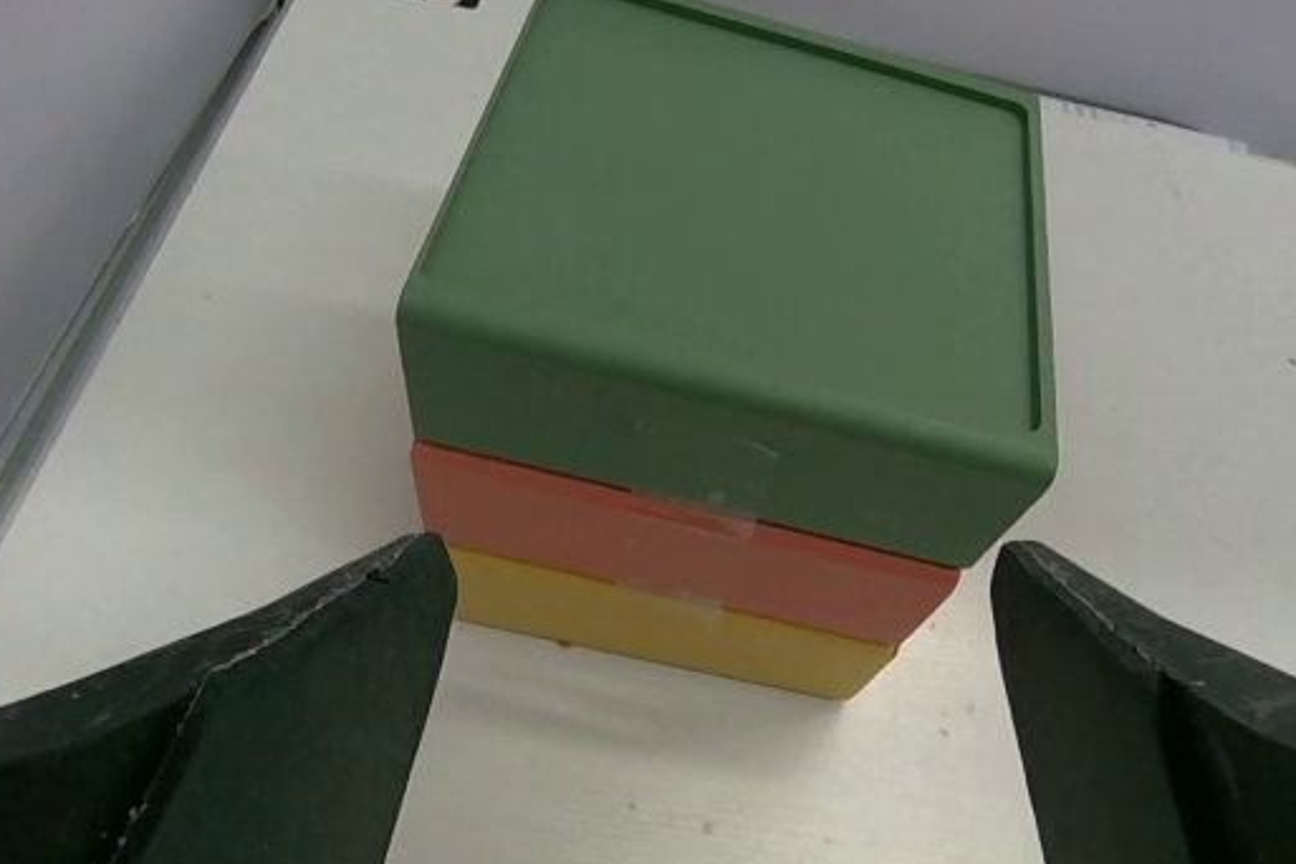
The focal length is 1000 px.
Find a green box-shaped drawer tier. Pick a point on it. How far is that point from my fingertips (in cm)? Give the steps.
Where the fingertips would meet: at (718, 558), depth ~ 14.9 cm
Green box-shaped drawer tier: at (731, 271), depth ~ 31.5 cm
Ahead = object depth - fingertip depth = 31.5 - 14.9 = 16.6 cm
Right of the fingertips ~ -0.2 cm
Down from the fingertips ~ -7.2 cm
Straight-line distance = sqrt(ahead**2 + right**2 + down**2) = sqrt(16.6**2 + (-0.2)**2 + (-7.2)**2) = 18.1 cm
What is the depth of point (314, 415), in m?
0.498
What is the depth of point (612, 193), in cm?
31.9
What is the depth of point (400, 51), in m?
0.652
